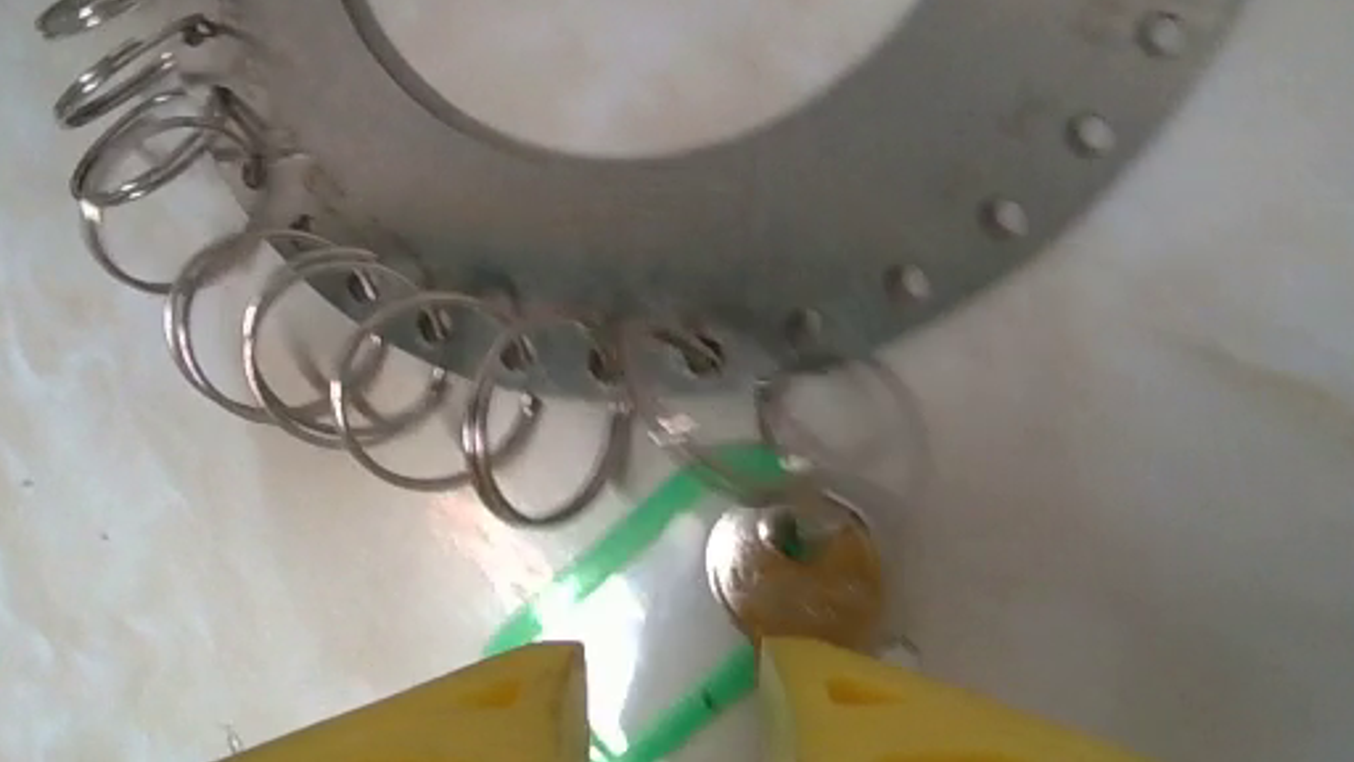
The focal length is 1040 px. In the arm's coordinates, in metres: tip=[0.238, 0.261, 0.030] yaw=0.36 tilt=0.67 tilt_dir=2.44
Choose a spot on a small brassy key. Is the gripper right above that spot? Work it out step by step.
Small brassy key: pixel (797, 570)
Going straight down, the gripper lands at: (741, 646)
Offset right in the image ≈ 0.007 m
Offset up in the image ≈ 0.008 m
Image right, in the arm's axes = (cos(yaw), sin(yaw)) = (cos(0.36), sin(0.36)) = (0.936, 0.352)
Image up, in the arm's axes = (-sin(yaw), cos(yaw)) = (-0.352, 0.936)
Move = offset right × image right + offset up × image up = 0.007 × (0.936, 0.352) + 0.008 × (-0.352, 0.936) = (0.004, 0.010) m
New position = tip + move = (0.238, 0.261) + (0.004, 0.010) = (0.242, 0.271) m
Distance to move = √(0.004² + 0.010²) = 0.011 m
Lined up (within 0.02 m)? 0.011 < 0.02, so yes
